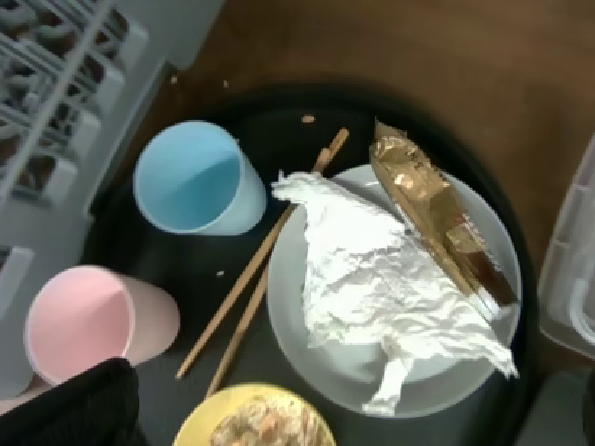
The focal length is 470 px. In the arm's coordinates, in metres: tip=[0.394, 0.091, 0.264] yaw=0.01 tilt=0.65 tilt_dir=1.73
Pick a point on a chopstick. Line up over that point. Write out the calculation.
Chopstick: pixel (327, 151)
Spot straight below the gripper: (400, 334)
Gap right in the picture ≈ -0.058 m
Gap up in the picture ≈ 0.146 m
Picture right, in the arm's axes = (cos(yaw), sin(yaw)) = (cos(0.01), sin(0.01)) = (1.000, 0.010)
Picture up, in the arm's axes = (-sin(yaw), cos(yaw)) = (-0.010, 1.000)
Move = gap right × picture right + gap up × picture up = -0.058 × (1.000, 0.010) + 0.146 × (-0.010, 1.000) = (-0.059, 0.145) m
New position = tip + move = (0.394, 0.091) + (-0.059, 0.145) = (0.335, 0.236) m
Length of the move = √((-0.059)² + 0.145²) = 0.157 m
Already lined up (within 0.02 m)? 0.157 ≥ 0.02, so no
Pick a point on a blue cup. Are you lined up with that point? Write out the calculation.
Blue cup: pixel (199, 190)
Spot straight below the gripper: (400, 334)
Gap right in the picture ≈ -0.154 m
Gap up in the picture ≈ 0.108 m
Picture right, in the arm's axes = (cos(yaw), sin(yaw)) = (cos(0.01), sin(0.01)) = (1.000, 0.010)
Picture up, in the arm's axes = (-sin(yaw), cos(yaw)) = (-0.010, 1.000)
Move = gap right × picture right + gap up × picture up = -0.154 × (1.000, 0.010) + 0.108 × (-0.010, 1.000) = (-0.155, 0.106) m
New position = tip + move = (0.394, 0.091) + (-0.155, 0.106) = (0.239, 0.197) m
Length of the move = √((-0.155)² + 0.106²) = 0.188 m
Lined up (within 0.02 m)? 0.188 ≥ 0.02, so no
